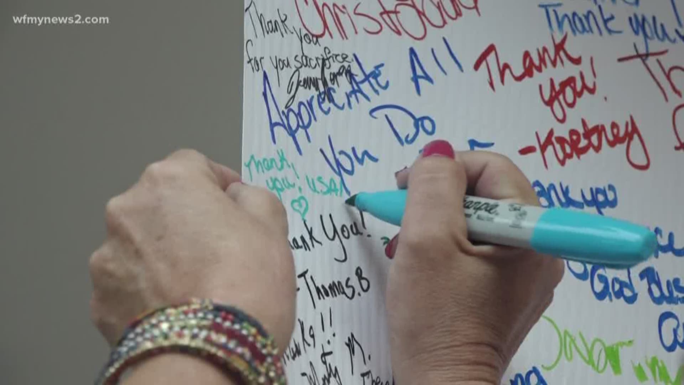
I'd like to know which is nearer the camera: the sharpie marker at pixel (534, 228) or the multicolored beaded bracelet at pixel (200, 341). The multicolored beaded bracelet
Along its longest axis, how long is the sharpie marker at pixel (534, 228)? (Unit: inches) Roughly 5.1 in
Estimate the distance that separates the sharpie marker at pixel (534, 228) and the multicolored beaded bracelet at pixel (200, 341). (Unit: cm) Roughly 15.1 cm
